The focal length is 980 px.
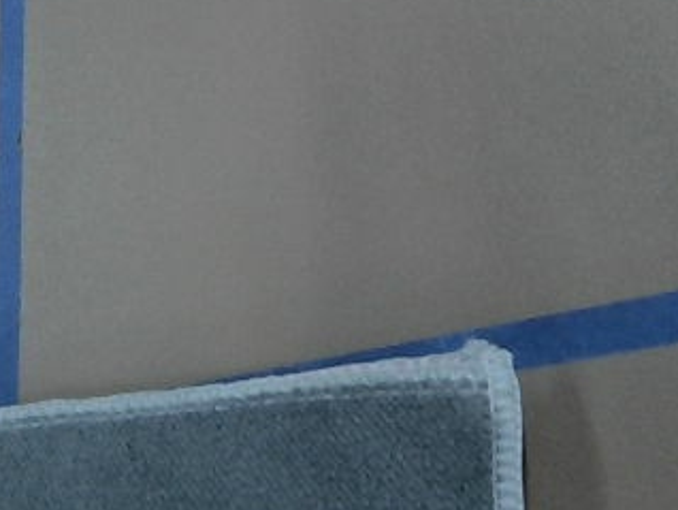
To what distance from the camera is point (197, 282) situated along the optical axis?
24.7 cm

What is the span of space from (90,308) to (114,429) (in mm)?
37

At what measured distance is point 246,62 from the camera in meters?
0.257

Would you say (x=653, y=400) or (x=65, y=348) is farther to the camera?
(x=65, y=348)

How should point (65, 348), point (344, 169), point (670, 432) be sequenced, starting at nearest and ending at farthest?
point (670, 432), point (344, 169), point (65, 348)

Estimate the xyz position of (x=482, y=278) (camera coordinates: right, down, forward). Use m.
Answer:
(0.031, 0.005, 0.213)

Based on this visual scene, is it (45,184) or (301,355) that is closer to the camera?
(301,355)

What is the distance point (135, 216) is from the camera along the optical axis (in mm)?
261

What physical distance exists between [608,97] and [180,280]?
0.113 m

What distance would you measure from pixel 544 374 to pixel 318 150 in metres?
0.079

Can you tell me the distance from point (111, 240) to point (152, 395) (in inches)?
1.82

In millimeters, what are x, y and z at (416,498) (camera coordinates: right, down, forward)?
(16, 50, 204)

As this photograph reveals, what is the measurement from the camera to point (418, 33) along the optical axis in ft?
0.771

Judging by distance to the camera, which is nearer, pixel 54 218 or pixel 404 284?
pixel 404 284

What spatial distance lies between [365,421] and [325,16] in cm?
10.4

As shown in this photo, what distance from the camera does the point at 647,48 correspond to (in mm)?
208

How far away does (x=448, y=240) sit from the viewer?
0.717 ft

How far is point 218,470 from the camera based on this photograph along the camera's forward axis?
0.225 metres

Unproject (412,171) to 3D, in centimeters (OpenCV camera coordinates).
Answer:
(1.7, -1.9, 22.7)

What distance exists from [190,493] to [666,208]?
4.82 inches

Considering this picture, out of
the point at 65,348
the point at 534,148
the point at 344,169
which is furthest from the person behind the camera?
the point at 65,348

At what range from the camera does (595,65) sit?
21.3 cm

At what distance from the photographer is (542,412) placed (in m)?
0.200
